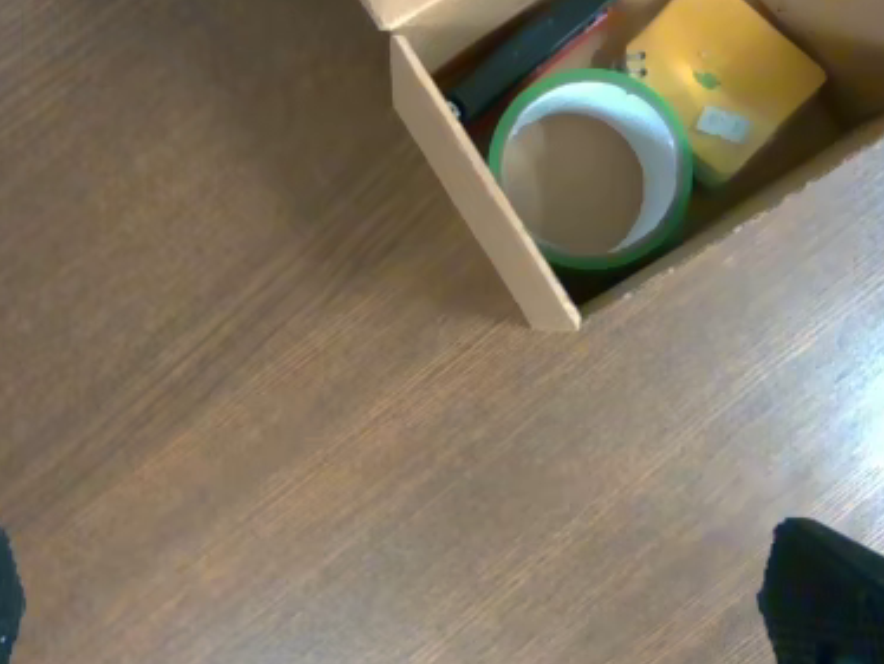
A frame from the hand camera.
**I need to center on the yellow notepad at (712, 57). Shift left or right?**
right

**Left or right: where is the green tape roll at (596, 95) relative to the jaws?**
right

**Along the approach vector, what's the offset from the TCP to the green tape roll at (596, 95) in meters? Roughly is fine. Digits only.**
0.28

